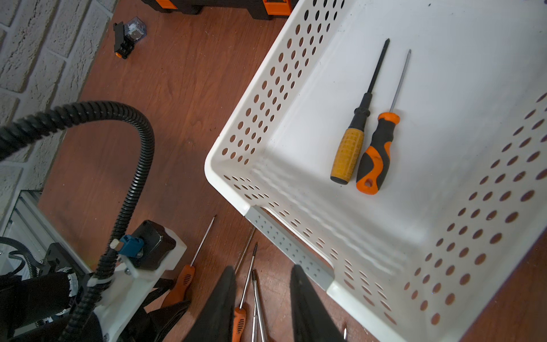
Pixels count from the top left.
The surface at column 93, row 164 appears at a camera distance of 38 centimetres.
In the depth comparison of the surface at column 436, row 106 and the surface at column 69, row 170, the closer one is the surface at column 436, row 106.
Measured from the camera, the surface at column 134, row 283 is 19 centimetres away.
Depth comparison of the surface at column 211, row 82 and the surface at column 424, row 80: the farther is the surface at column 211, row 82.
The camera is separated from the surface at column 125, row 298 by 18 centimetres.
